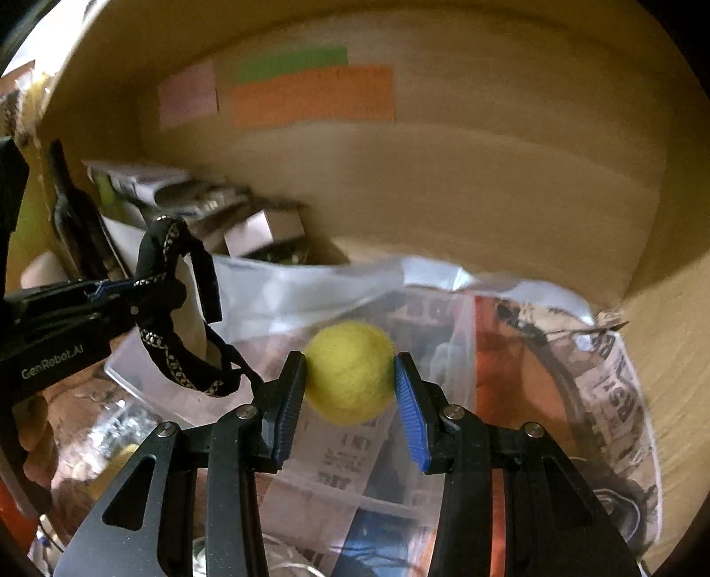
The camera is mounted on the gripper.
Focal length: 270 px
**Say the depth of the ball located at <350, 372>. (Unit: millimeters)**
approximately 100 mm

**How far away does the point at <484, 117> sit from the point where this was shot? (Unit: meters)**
approximately 0.190 m

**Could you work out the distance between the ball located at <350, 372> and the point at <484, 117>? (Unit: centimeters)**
approximately 24.6 cm

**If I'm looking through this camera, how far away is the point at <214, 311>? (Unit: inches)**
approximately 6.7 in

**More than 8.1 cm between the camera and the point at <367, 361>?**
yes

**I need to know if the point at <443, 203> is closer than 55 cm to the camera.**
yes

